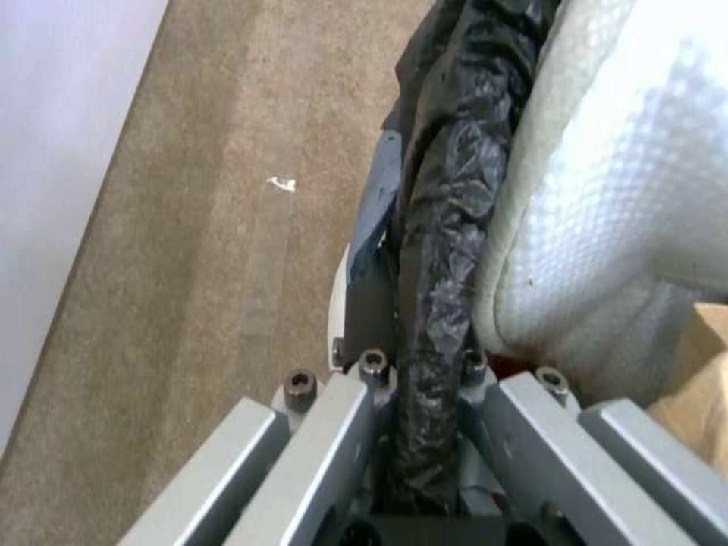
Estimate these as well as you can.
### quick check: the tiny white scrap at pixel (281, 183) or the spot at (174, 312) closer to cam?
That's the spot at (174, 312).

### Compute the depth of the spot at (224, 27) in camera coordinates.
About 0.616 m from the camera.

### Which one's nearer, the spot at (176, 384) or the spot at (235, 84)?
The spot at (176, 384), it seems.

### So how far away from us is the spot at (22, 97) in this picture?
Close to 0.348 m.

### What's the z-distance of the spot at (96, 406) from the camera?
0.415 m or so.

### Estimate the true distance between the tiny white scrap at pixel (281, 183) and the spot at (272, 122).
My estimate is 0.085 m.

